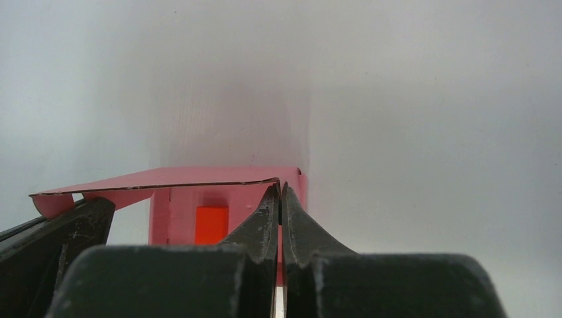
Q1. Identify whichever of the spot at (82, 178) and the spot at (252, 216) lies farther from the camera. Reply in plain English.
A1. Comparing the spot at (252, 216) and the spot at (82, 178), the more distant object is the spot at (82, 178).

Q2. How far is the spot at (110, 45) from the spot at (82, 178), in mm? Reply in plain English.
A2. The actual distance between the spot at (110, 45) and the spot at (82, 178) is close to 136 mm.

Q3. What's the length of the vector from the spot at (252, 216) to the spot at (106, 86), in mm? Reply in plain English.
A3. From the spot at (252, 216) to the spot at (106, 86) it is 262 mm.

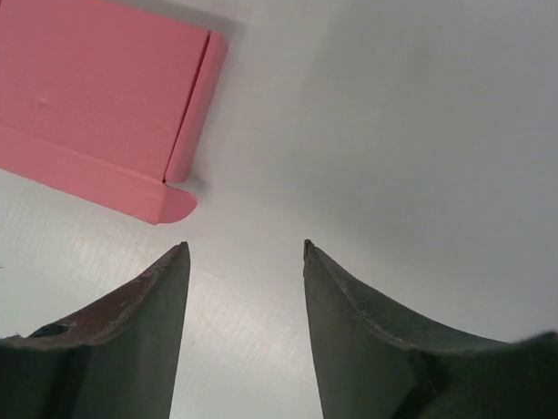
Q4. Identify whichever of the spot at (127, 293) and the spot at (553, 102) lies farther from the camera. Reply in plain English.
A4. Comparing the spot at (553, 102) and the spot at (127, 293), the more distant object is the spot at (553, 102).

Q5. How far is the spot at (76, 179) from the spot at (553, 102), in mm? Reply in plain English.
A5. The actual distance between the spot at (76, 179) and the spot at (553, 102) is close to 257 mm.

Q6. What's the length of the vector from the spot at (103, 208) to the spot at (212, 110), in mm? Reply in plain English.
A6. From the spot at (103, 208) to the spot at (212, 110) it is 91 mm.

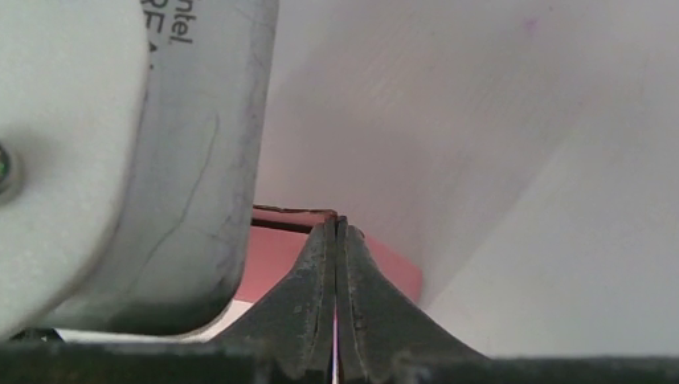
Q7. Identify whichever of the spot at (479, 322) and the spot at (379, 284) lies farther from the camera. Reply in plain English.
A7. Comparing the spot at (379, 284) and the spot at (479, 322), the more distant object is the spot at (479, 322).

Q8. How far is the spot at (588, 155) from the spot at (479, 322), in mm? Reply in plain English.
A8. The actual distance between the spot at (588, 155) and the spot at (479, 322) is close to 82 mm.

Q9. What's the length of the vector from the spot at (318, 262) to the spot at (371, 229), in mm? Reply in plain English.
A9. From the spot at (318, 262) to the spot at (371, 229) it is 142 mm.

